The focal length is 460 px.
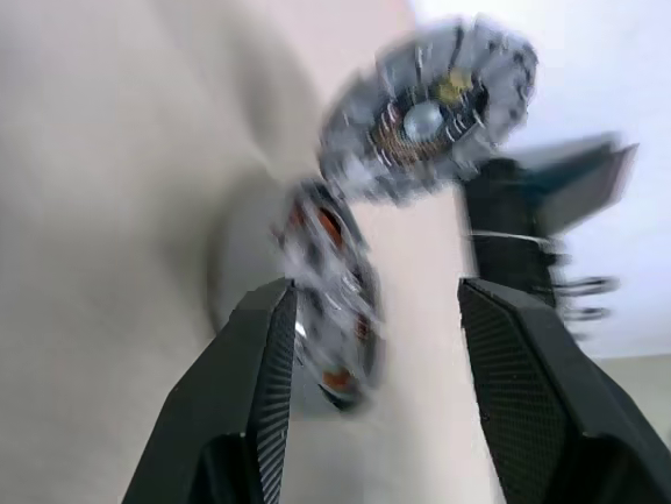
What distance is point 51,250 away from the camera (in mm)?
103

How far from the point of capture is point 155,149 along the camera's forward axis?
0.14 metres

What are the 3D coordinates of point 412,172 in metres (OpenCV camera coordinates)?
(0.036, -0.037, 0.213)

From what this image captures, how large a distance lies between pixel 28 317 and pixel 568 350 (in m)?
0.10

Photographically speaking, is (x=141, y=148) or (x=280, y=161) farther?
(x=280, y=161)

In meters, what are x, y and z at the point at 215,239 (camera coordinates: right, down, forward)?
(-0.041, -0.004, 0.159)

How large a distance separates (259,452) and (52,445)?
0.191 feet

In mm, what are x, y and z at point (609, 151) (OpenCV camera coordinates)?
(507, -185, 833)

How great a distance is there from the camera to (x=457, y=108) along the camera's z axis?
0.19m

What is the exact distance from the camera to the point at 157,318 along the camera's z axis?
12.7cm

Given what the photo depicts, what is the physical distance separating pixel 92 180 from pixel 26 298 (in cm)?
3.5

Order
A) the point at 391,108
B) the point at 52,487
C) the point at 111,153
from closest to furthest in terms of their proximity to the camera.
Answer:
the point at 52,487, the point at 111,153, the point at 391,108

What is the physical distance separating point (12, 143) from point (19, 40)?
0.086 ft

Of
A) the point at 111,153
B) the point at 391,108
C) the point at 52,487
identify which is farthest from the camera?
the point at 391,108

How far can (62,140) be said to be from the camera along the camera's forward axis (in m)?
0.11

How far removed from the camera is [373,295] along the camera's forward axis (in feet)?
0.70

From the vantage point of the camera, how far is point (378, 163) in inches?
7.82

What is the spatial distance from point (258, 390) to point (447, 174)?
0.18 metres

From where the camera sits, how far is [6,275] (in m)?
0.09

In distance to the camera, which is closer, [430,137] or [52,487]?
[52,487]

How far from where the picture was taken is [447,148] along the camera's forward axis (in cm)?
20.7

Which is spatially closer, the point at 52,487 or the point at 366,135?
the point at 52,487

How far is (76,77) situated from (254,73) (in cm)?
10.0
